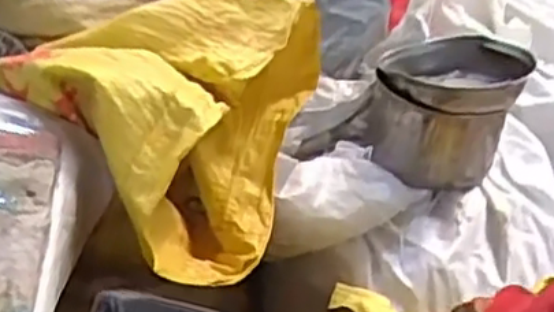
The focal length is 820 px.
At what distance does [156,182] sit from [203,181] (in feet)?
0.560

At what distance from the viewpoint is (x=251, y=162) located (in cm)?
75.3

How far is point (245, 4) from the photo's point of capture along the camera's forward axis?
2.380 feet

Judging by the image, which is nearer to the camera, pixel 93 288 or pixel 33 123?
pixel 33 123

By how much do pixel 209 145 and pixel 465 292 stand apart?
0.289m

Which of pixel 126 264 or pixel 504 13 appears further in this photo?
pixel 504 13

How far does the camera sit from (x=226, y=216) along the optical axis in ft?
2.338

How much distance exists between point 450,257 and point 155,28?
36.0 cm

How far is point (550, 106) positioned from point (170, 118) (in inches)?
24.11

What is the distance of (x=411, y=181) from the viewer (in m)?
0.886

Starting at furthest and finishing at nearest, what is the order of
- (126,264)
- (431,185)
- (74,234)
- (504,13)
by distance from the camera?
(504,13), (431,185), (126,264), (74,234)

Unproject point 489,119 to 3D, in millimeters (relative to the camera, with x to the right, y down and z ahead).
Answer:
(201, -33, 836)

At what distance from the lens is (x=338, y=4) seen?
3.102 feet

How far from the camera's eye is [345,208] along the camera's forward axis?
792 mm

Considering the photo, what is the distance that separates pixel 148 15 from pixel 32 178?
199mm

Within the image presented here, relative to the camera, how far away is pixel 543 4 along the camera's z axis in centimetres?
138.7

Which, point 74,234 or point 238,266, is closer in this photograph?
point 74,234

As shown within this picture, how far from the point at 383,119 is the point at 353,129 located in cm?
6.8

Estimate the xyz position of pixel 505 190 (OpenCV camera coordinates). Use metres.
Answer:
(0.235, 0.038, 0.901)

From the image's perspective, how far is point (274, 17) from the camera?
719mm

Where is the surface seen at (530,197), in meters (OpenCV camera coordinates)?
(0.261, 0.046, 0.906)

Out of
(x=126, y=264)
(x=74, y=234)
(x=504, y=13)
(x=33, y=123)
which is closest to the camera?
(x=74, y=234)

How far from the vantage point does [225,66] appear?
69.0 cm
